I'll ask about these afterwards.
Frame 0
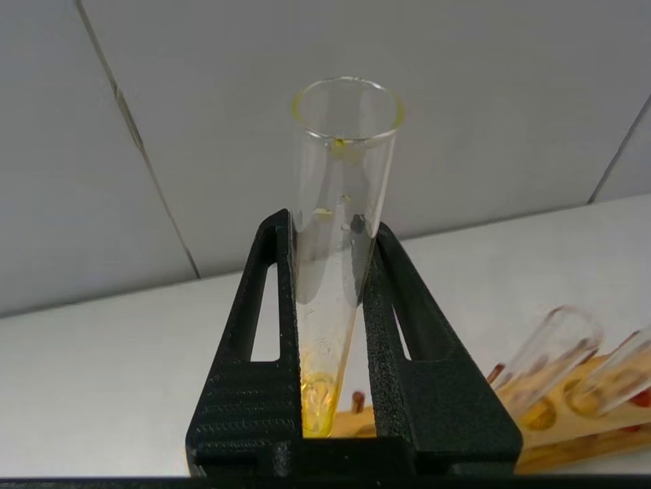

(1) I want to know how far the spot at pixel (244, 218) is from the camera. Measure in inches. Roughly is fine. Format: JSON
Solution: {"estimate_in": 15}
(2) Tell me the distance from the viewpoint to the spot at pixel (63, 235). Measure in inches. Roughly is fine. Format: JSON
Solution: {"estimate_in": 14}
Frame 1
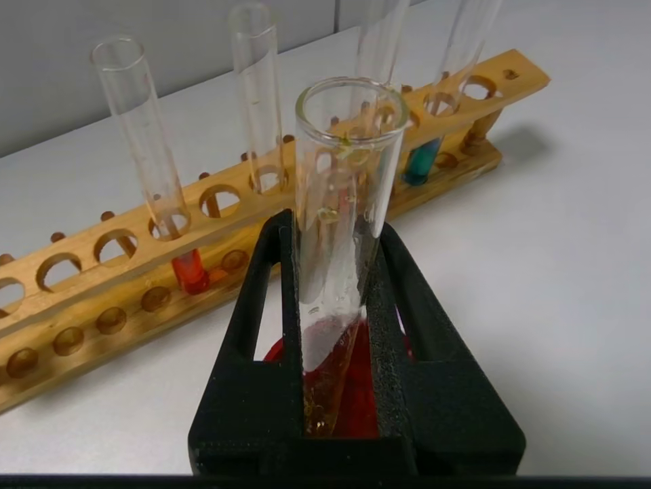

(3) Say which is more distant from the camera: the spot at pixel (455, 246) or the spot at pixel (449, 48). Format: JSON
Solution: {"estimate": "spot at pixel (455, 246)"}
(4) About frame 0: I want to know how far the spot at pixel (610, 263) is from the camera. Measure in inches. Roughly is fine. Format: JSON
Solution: {"estimate_in": 16}
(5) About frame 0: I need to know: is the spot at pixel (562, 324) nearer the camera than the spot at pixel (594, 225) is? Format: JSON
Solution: {"estimate": true}
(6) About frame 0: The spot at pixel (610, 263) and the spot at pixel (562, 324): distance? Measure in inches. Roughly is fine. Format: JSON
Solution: {"estimate_in": 4}
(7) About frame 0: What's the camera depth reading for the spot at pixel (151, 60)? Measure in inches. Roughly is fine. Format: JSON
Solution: {"estimate_in": 11}
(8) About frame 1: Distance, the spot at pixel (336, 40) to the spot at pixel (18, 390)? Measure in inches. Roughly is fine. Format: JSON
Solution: {"estimate_in": 16}
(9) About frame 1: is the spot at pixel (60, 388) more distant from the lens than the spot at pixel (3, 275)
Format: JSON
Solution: {"estimate": true}
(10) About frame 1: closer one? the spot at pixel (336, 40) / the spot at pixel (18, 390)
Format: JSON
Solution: {"estimate": "spot at pixel (18, 390)"}
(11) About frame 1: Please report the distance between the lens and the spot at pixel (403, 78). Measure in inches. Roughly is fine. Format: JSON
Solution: {"estimate_in": 16}
